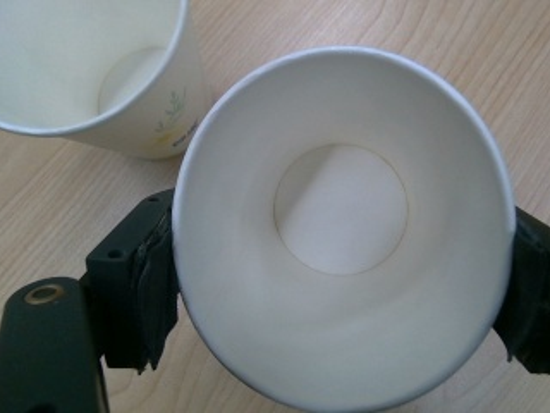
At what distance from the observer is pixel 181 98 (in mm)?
124

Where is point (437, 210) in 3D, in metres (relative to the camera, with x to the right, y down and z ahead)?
(0.044, 0.001, 0.099)

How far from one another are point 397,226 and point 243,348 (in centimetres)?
7.4

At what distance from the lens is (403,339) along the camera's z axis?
8.6cm

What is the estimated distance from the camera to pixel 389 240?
0.432 feet

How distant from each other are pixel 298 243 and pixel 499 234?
7.5cm

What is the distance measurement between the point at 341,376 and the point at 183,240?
0.046m

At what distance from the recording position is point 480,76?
0.172 meters

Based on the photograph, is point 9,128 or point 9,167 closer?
point 9,128

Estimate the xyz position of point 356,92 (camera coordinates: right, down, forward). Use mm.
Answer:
(20, -28, 91)

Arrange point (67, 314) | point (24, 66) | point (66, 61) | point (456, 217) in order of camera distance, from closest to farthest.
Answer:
point (67, 314) → point (456, 217) → point (24, 66) → point (66, 61)

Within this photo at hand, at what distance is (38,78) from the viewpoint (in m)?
0.135

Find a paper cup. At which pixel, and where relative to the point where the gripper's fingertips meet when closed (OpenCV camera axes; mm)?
(342, 224), offset (13, -1, 25)

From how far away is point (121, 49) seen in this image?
0.573 ft

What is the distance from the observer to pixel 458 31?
0.574 ft

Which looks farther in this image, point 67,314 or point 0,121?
point 0,121

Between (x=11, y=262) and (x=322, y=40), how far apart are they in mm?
180

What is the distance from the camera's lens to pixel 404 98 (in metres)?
0.086
